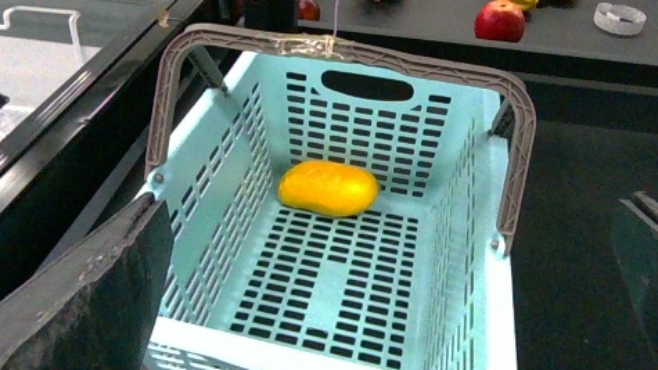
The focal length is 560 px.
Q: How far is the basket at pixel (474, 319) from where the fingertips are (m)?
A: My estimate: 0.309 m.
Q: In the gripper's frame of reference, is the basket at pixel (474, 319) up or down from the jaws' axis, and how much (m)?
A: The gripper should go 0.244 m down.
